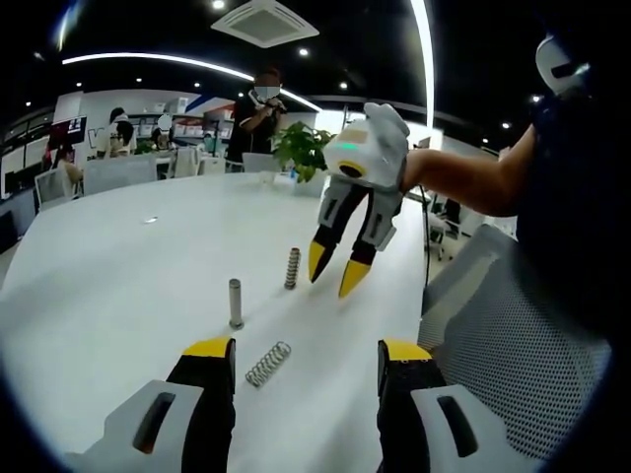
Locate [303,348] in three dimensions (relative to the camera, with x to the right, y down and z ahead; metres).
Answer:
(-0.009, 0.107, 0.194)

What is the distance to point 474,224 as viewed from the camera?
3.739 metres

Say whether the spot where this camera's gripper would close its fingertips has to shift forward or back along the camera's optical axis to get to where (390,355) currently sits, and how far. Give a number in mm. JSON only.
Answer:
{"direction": "back", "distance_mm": 28}

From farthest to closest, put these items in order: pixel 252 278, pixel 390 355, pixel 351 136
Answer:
pixel 252 278 > pixel 351 136 > pixel 390 355

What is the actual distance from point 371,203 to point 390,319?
15.6cm

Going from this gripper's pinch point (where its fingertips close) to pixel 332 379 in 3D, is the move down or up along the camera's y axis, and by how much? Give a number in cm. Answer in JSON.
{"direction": "down", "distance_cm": 6.8}

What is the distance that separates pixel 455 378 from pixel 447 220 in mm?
3435

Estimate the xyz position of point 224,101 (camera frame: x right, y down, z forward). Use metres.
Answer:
(-2.086, -3.402, 3.786)

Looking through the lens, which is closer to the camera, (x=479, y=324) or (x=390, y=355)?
(x=390, y=355)

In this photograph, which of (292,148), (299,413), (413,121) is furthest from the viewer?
(413,121)

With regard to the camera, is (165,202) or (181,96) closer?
(165,202)

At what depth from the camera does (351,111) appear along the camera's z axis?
448.6 cm

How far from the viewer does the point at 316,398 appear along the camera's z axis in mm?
142

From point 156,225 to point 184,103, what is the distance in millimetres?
4803

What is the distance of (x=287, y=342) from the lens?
0.197 metres

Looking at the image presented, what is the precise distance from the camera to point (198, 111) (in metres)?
3.522

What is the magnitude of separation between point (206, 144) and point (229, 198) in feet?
11.832

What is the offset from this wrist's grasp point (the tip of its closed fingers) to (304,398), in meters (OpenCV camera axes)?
(-0.010, 0.072, 0.025)

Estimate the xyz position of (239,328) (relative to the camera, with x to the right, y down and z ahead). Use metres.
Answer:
(-0.078, 0.091, 0.200)

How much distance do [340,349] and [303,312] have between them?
0.218 feet

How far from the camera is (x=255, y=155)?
4.415 ft

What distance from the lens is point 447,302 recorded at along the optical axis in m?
0.275

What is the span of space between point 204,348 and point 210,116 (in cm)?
396.6

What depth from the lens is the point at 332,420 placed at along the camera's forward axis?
12.3 cm

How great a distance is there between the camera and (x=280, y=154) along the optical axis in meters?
0.834

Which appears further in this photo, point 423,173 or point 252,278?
point 252,278

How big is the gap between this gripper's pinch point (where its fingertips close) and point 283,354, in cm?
8.8
